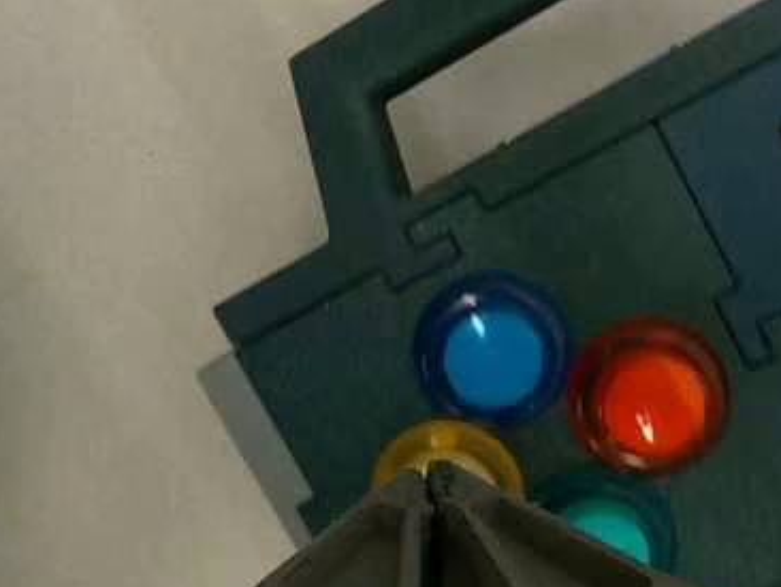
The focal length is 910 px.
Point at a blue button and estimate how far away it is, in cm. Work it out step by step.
Location: (493, 357)
Opposite edges: (414, 338), (566, 357)
Size in pixels = √((566 - 414)² + (357 - 338)²) = 153 px
Real size ≈ 3.2 cm
Distance from the camera = focal length · real size / size in pixels = 910 · 3.2 / 153 = 19.0 cm
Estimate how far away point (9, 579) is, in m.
0.32
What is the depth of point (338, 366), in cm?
20.1
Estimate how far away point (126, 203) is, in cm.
28.8
